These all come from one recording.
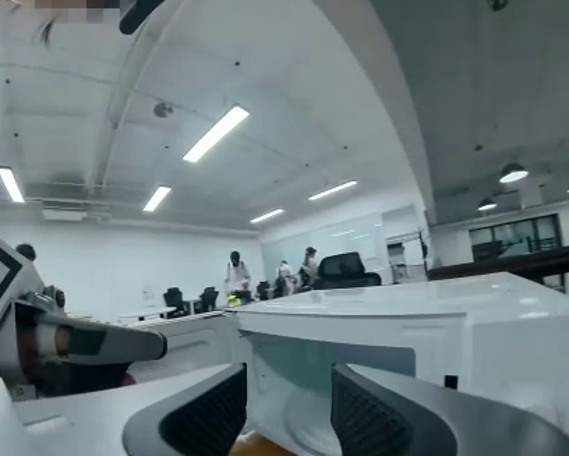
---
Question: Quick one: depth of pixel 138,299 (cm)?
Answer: 385 cm

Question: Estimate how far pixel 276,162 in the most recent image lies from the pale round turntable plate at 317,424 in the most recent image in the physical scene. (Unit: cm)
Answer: 393 cm

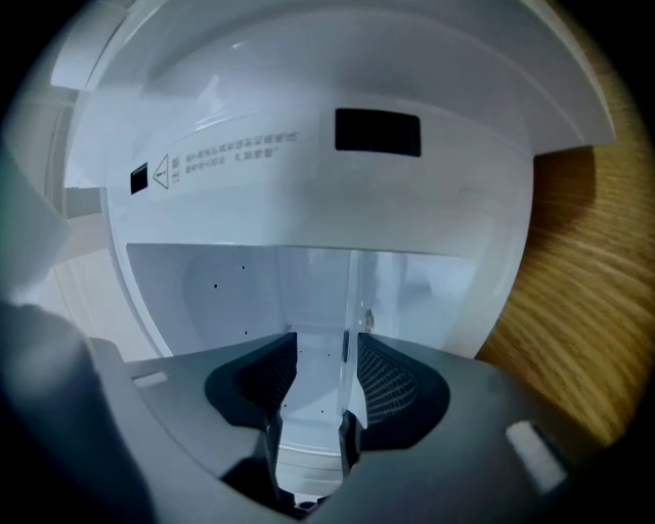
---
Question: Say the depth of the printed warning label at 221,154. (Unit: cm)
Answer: 4 cm

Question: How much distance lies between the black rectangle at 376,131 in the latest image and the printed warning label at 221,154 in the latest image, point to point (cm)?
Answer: 5 cm

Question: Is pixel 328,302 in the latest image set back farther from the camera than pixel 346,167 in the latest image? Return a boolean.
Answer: true

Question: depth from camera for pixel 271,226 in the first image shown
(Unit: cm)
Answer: 581 cm

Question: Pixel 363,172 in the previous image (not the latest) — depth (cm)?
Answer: 433 cm

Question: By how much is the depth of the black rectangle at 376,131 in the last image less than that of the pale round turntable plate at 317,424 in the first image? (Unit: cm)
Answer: 23 cm

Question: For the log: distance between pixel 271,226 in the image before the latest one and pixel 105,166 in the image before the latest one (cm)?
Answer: 403 cm

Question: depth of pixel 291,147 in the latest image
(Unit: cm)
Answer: 4 cm

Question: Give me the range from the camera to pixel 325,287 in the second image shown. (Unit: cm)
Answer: 33 cm

